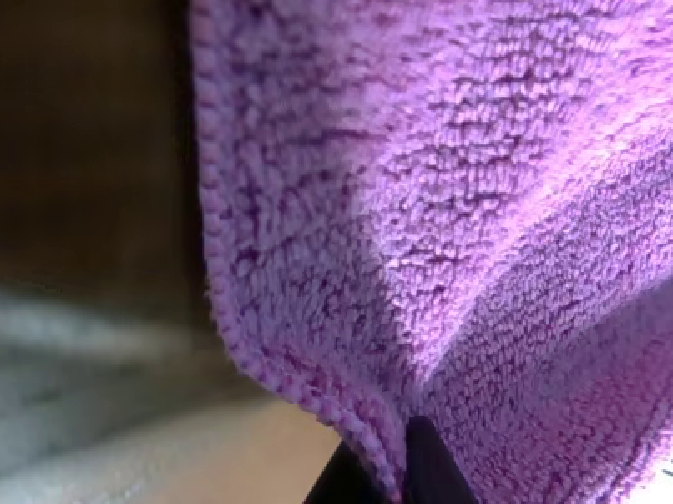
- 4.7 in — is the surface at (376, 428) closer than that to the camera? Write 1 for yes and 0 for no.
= 1
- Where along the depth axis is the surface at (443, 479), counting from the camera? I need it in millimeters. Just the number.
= 68
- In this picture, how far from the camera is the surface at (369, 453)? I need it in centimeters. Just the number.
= 7.2
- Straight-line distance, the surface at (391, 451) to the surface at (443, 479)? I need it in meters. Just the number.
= 0.009
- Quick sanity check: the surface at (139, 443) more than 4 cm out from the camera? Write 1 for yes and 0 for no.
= 1
